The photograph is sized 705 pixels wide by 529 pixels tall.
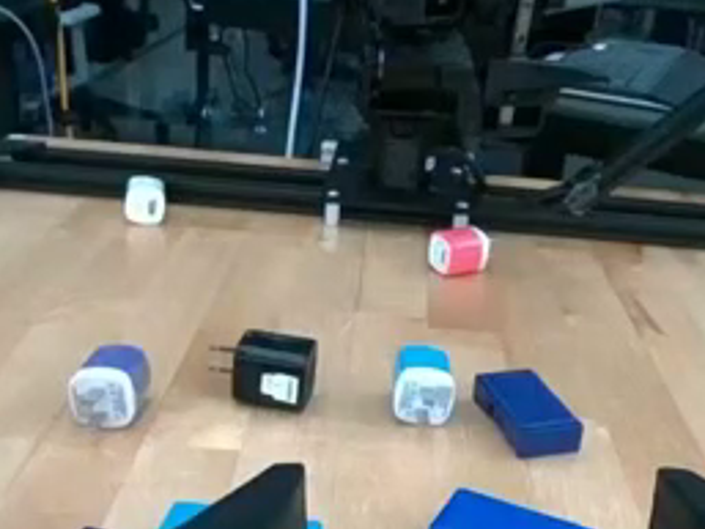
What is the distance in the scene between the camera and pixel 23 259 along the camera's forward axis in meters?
0.643

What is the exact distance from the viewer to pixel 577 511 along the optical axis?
1.325 feet

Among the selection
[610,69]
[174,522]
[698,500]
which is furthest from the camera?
[610,69]

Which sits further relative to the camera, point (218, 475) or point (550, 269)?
point (550, 269)

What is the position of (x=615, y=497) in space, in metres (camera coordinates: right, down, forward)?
(0.127, 0.112, 0.415)

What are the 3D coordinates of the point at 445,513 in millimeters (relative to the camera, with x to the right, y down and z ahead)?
(40, 107, 371)

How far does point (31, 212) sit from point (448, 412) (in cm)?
43.3

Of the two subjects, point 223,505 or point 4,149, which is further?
point 4,149

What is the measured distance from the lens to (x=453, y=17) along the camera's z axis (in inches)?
22.70

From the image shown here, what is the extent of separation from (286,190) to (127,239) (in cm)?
15.6

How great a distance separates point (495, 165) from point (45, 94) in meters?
1.784

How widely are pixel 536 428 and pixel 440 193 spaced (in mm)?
346

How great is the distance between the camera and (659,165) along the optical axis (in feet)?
3.179

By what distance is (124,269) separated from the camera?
64.0 centimetres

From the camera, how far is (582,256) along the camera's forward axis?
73.4 cm

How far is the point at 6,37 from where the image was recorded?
89.08 inches

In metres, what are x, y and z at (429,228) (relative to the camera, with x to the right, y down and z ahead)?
(0.067, -0.029, 0.766)

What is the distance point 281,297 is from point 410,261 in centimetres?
12.5

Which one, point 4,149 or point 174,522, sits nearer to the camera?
point 174,522

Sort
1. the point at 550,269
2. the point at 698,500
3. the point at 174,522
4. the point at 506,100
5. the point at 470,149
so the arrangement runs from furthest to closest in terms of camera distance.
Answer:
the point at 470,149, the point at 550,269, the point at 506,100, the point at 174,522, the point at 698,500

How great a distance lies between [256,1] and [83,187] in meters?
0.469

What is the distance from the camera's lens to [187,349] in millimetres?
532

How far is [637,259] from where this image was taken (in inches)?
29.03
